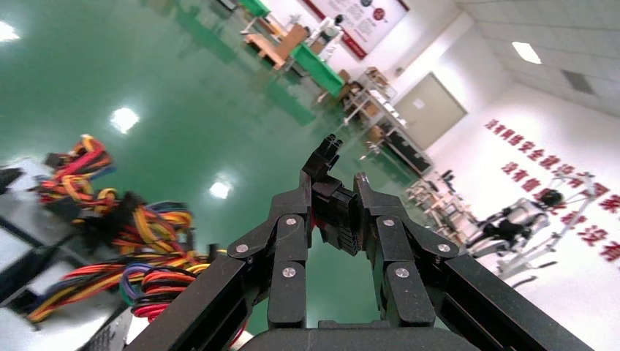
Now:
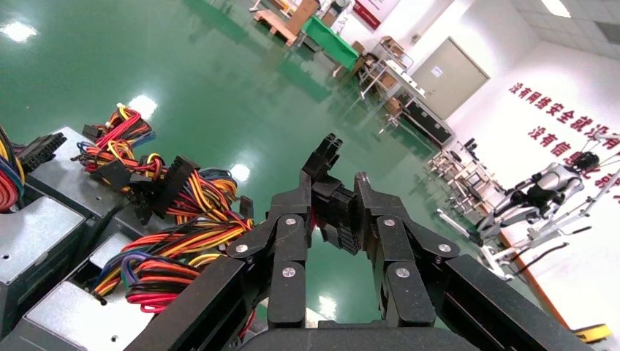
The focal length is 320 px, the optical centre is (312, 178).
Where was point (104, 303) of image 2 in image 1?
[37, 329]
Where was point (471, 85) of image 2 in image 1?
[450, 119]
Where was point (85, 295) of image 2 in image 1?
[20, 321]
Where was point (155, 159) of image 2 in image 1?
[109, 193]
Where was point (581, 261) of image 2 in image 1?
[547, 295]
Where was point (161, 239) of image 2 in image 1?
[100, 269]
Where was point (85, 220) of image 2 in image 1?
[33, 249]
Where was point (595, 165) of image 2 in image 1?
[561, 202]
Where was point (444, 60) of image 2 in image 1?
[426, 93]
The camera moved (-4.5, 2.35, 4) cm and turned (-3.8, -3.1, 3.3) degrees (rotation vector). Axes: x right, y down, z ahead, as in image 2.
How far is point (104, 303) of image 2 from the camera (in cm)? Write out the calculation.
Match in image 1: (37, 329)
Lens distortion: small
Corrected for the turn = (37, 329) rotated by (3.8, 3.1, -3.3) degrees = (81, 312)
Parallax in x = 81 - 104 = -23 px
Pixels from centre = 81 - 312 = -231 px
Depth = (focal length * move right - pixels from centre * move ahead) / parallax = (320 * (-4.5) - (-231) * 4) / (-23) = (-1440 - (-924)) / (-23) = -516 / (-23) = 22.4 cm
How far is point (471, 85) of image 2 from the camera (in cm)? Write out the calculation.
Match in image 1: (450, 119)
Lens distortion: small
Corrected for the turn = (450, 119) rotated by (3.8, 3.1, -3.3) degrees = (469, 86)
Parallax in x = 469 - 471 = -2 px, too small to triangulate
Depth ~ 735.0 cm
